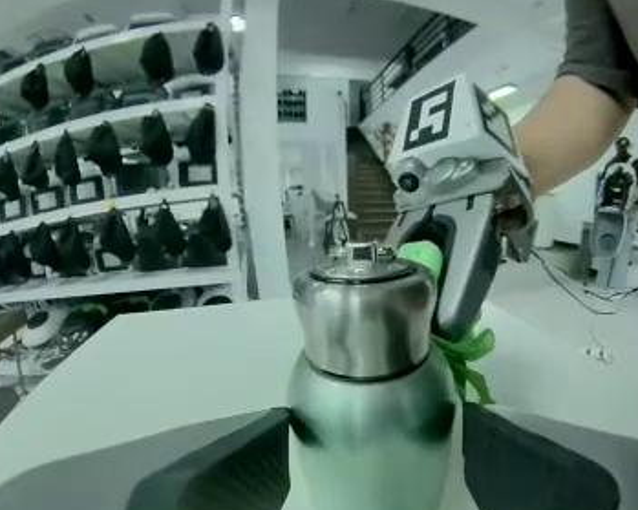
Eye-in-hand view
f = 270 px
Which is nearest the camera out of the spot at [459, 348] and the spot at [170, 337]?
the spot at [459, 348]
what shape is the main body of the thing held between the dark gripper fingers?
it's roughly cylindrical with rounded shoulders.
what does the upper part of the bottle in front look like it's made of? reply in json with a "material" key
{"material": "metal"}
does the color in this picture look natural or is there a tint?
slight greenish tint, fairly washed out
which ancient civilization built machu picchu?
the inca
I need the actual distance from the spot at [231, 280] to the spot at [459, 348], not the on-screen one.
1.38 m
